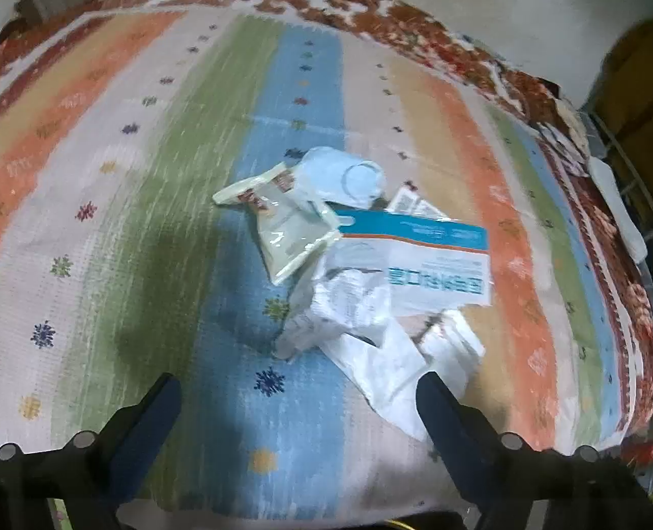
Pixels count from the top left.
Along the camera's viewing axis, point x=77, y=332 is 175 mm out.
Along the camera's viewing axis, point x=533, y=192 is 525 mm out.
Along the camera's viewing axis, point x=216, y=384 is 198 mm out.
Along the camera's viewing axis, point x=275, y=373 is 217 mm out.
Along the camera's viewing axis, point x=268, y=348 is 224 mm out.
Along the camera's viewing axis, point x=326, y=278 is 230 mm out.
